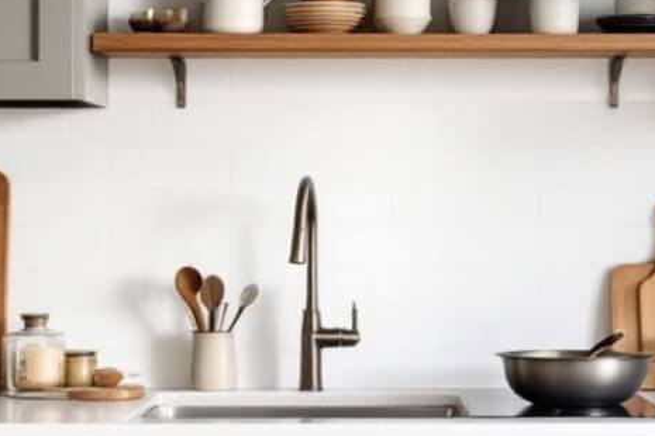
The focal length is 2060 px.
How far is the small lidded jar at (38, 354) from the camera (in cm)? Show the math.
Opposite edges: (32, 313), (32, 394)
Real span parallel to the image plane ≈ 16.1 cm
Span in pixels = 394 − 313 = 81 px
Depth = focal length × real span / span in pixels = 2060 × 16.1 / 81 = 409.5 cm
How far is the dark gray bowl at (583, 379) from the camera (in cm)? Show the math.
Opposite edges: (505, 379), (646, 379)
Real span parallel to the image plane ≈ 25.8 cm
Span in pixels = 646 − 505 = 141 px
Depth = focal length × real span / span in pixels = 2060 × 25.8 / 141 = 376.9 cm
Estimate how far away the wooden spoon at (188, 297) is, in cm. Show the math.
Opposite edges: (188, 265), (192, 329)
Real span parallel to the image plane ≈ 13.2 cm
Span in pixels = √((192 − 188)² + (329 − 265)²) = 64 px
Depth = focal length × real span / span in pixels = 2060 × 13.2 / 64 = 424.9 cm
